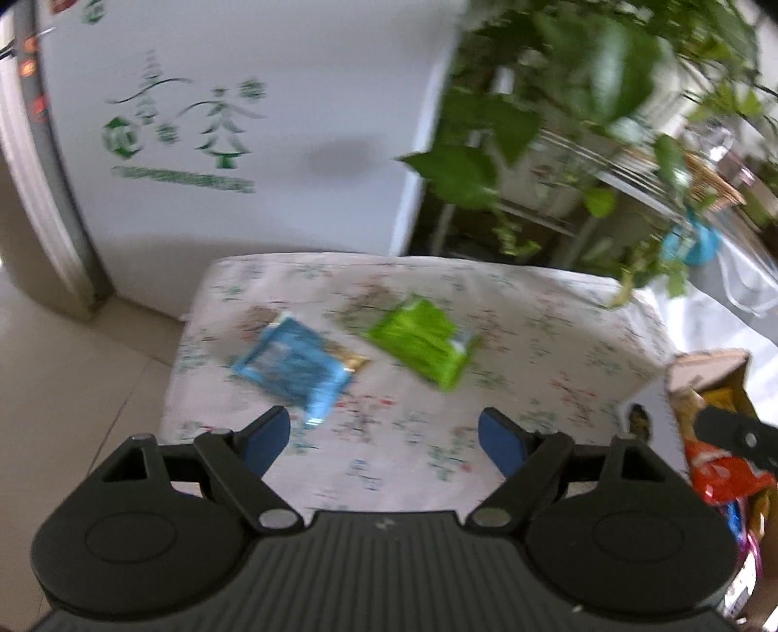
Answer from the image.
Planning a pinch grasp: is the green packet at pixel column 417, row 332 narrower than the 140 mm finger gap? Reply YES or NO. YES.
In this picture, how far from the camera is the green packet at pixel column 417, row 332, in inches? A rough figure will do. 12 in.
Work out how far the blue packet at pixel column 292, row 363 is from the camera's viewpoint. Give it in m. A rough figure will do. 0.25 m.
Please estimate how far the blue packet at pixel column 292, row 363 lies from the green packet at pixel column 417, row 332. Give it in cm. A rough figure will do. 10 cm.
